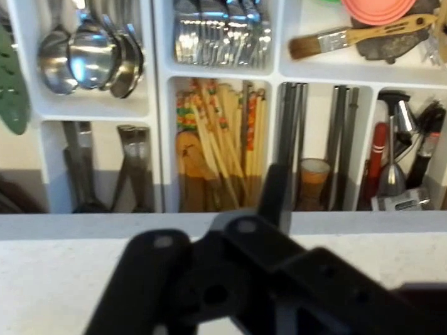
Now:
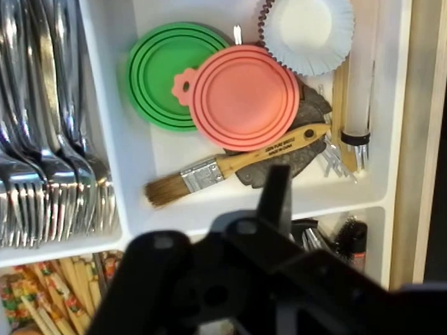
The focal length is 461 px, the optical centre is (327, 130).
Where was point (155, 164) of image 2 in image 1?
[300, 24]
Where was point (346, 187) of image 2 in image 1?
[437, 73]
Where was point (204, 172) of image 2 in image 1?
[334, 38]
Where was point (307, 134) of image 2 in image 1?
[418, 21]
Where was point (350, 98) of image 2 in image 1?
out of view
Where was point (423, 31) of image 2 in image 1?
out of view
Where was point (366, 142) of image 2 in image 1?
out of view
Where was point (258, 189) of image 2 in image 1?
[370, 61]
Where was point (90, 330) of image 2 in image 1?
on the gripper
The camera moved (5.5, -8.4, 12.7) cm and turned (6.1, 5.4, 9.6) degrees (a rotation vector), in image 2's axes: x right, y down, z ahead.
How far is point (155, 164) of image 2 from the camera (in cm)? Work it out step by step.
In image 1: (300, 24)
Lens distortion: small
Without the rotation = (300, 24) rotated by (-6.1, -5.4, -9.6) degrees = (244, 83)
Shift in x = 244 - 155 = 89 px
Pixels from centre = 244 - 327 = -83 px
Depth = (focal length × move right - pixels from centre × move ahead) / shift = (461 × 5.5 - (-83) × 12.7) / 89 = (2535.5 - (-1054.1)) / 89 = 3589.6 / 89 = 40.3 cm
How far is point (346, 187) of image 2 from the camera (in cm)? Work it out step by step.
In image 1: (437, 73)
Lens distortion: small
Without the rotation = (437, 73) rotated by (-6.1, -5.4, -9.6) degrees = (385, 109)
Shift in y = 109 - 187 = -78 px
Pixels from centre = 109 - 130 = -21 px
Depth = (focal length × move down - pixels from centre × move ahead) / shift = (461 × (-8.4) - (-21) × 12.7) / (-78) = (-3872.4 - (-266.7)) / (-78) = -3605.7 / (-78) = 46.2 cm
